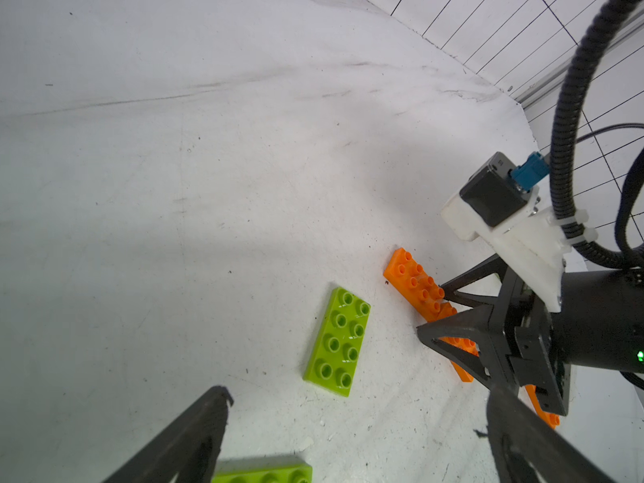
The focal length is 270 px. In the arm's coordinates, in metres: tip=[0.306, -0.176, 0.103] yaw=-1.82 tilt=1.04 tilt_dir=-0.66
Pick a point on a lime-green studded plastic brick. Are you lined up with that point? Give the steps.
Lime-green studded plastic brick: pixel (331, 366)
Spot straight below the gripper: (262, 388)
Error right in the picture ≈ 0.039 m
Error up in the picture ≈ 0.011 m
Picture right, in the arm's axes = (cos(yaw), sin(yaw)) = (cos(-1.82), sin(-1.82)) = (-0.247, -0.969)
Picture up, in the arm's axes = (-sin(yaw), cos(yaw)) = (0.969, -0.247)
Move = error right × picture right + error up × picture up = 0.039 × (-0.247, -0.969) + 0.011 × (0.969, -0.247) = (0.001, -0.041) m
Target = tip + move = (0.306, -0.176) + (0.001, -0.041) = (0.307, -0.217) m
Distance to move = √(0.001² + (-0.041)²) = 0.041 m
Lined up (within 0.02 m)? 0.041 ≥ 0.02, so no
